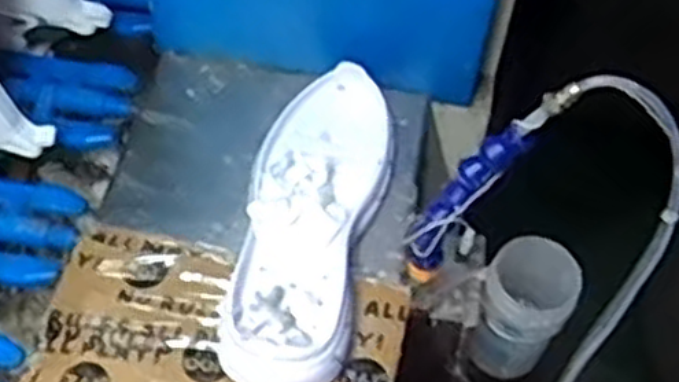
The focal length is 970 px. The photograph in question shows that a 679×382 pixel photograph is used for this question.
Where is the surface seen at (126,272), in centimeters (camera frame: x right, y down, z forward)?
(-15.6, 6.0, 70.9)

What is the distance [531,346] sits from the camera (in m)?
0.793

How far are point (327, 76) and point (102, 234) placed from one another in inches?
8.72

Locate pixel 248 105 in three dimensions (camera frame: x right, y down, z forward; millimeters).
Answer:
(-77, -73, 822)

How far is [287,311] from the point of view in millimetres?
671

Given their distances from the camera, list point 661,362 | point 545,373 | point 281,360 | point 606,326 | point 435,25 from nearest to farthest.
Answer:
point 281,360, point 606,326, point 435,25, point 545,373, point 661,362

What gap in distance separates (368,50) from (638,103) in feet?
0.899

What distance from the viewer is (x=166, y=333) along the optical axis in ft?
2.226

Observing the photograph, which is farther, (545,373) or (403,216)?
(545,373)

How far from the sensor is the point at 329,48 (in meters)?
0.826

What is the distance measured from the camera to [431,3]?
78.0 cm

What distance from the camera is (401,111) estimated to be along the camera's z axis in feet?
2.657

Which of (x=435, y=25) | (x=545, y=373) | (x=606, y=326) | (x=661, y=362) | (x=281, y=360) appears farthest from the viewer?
(x=661, y=362)

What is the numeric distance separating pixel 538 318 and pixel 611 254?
421mm

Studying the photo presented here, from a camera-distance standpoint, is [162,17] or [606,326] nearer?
[606,326]

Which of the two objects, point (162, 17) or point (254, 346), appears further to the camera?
point (162, 17)

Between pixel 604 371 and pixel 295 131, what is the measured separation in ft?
2.818

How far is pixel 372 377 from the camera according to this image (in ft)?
2.194

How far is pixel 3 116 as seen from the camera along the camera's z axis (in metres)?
0.766

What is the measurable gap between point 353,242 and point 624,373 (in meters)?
0.875

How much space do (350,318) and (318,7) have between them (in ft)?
0.894

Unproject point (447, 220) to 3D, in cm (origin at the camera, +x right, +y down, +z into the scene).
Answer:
(7.6, 2.1, 67.6)

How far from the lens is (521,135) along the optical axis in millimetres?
637
